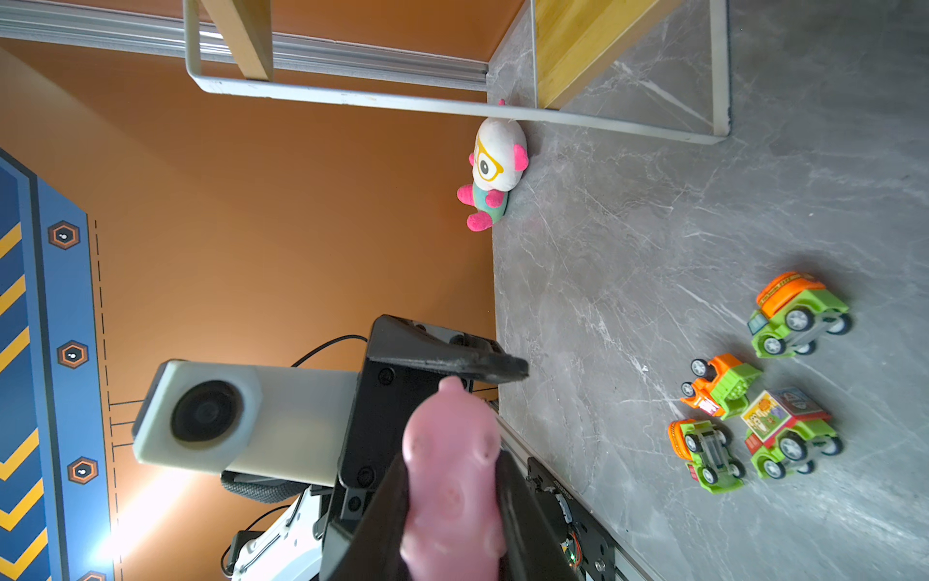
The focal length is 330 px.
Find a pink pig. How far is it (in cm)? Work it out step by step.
Location: (453, 545)
Edge pixels: (409, 479), (494, 479)
Size in pixels = 494 − 409 = 85 px
Actual size ≈ 2.1 cm
Distance = focal length × actual size ÷ size in pixels = 330 × 2.1 ÷ 85 = 8.2 cm
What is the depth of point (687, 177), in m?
0.288
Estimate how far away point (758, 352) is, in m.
0.214
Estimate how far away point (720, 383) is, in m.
0.243
